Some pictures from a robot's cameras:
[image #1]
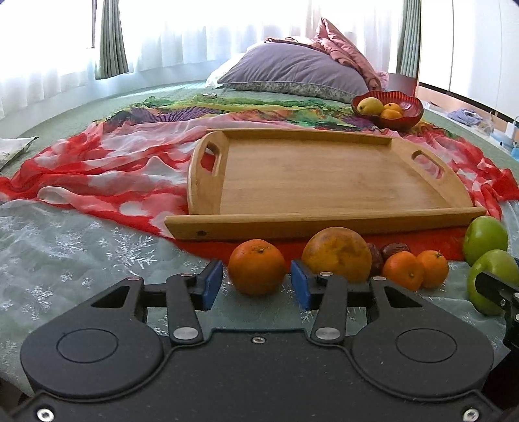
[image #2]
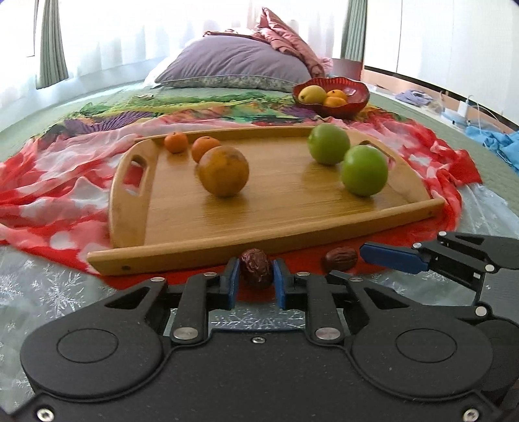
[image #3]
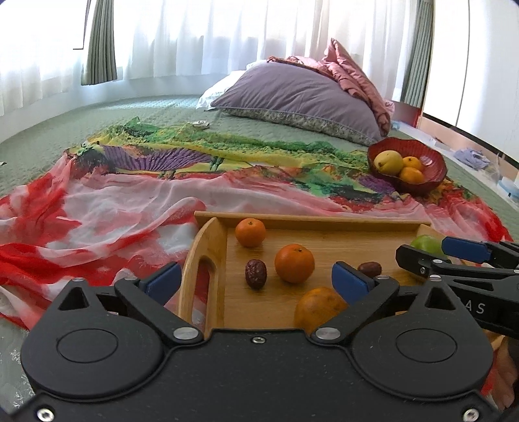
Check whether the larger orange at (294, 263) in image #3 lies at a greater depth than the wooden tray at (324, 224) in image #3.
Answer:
No
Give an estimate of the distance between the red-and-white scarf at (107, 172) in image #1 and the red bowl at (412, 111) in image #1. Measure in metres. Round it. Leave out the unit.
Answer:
0.72
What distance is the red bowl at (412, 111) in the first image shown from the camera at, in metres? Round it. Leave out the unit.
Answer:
0.54
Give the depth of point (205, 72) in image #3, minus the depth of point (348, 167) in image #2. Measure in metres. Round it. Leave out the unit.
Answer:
1.11
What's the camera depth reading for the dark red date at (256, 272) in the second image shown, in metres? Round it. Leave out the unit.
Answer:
0.14
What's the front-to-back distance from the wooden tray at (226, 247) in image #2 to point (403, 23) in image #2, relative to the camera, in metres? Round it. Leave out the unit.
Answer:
0.79
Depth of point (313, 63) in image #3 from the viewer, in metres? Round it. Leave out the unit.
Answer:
1.02
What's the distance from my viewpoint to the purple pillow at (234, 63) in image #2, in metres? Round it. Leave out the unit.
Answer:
0.85
